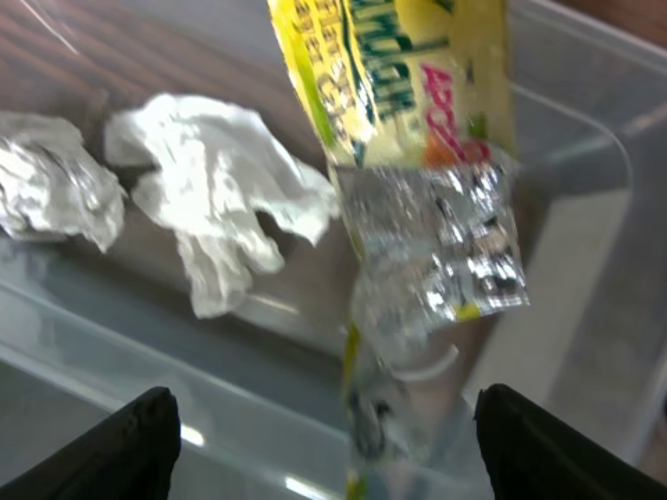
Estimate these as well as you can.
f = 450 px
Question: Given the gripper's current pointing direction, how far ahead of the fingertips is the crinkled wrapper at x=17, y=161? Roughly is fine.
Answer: 8 cm along the approach axis.

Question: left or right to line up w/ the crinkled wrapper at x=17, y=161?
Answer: Left.

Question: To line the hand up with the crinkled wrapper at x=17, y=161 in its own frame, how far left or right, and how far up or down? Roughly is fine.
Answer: It's 10 cm left and 3 cm up in the gripper's frame.

